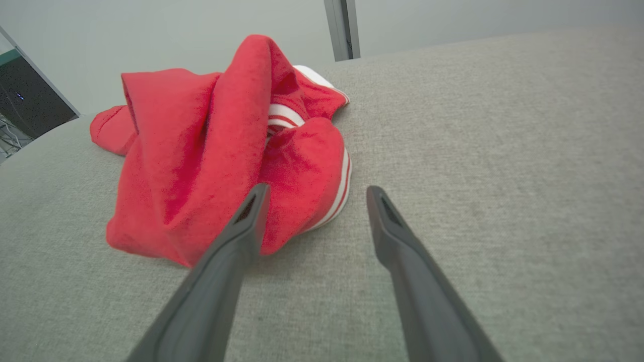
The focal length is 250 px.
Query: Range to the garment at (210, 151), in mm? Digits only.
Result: 114
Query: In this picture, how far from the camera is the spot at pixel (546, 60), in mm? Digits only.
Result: 218
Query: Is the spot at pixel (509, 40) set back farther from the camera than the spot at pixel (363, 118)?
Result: Yes
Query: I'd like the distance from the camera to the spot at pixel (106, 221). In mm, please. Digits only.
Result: 190
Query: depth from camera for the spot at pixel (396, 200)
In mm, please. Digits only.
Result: 142
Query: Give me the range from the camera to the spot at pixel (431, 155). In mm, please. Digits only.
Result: 158
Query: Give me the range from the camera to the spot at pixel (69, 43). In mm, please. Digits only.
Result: 680
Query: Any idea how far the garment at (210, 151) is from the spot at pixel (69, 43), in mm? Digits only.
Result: 981
